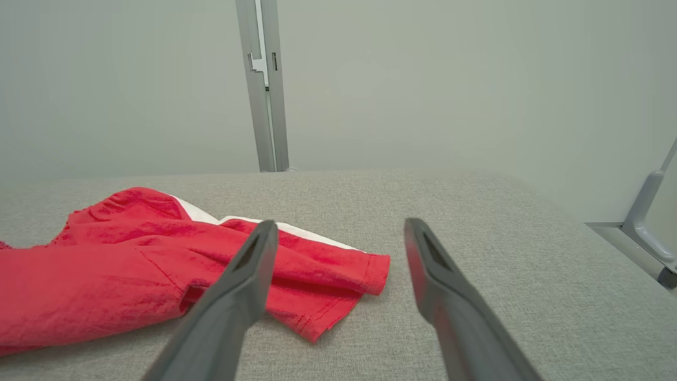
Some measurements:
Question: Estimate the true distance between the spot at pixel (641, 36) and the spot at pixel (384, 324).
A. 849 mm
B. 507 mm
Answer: A

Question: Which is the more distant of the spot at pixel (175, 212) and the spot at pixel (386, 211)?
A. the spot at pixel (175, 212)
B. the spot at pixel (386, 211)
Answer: B

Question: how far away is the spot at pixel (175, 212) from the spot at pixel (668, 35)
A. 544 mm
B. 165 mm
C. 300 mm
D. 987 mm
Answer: D

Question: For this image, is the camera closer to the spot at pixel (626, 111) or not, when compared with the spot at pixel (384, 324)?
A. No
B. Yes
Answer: A

